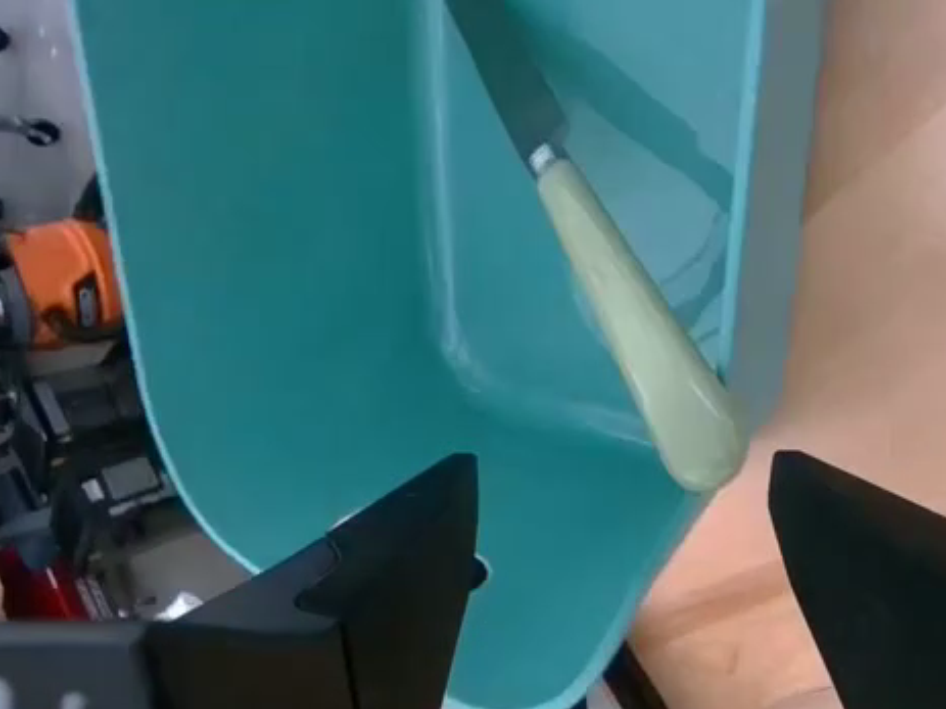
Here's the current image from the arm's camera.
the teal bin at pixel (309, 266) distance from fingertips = 17.6 cm
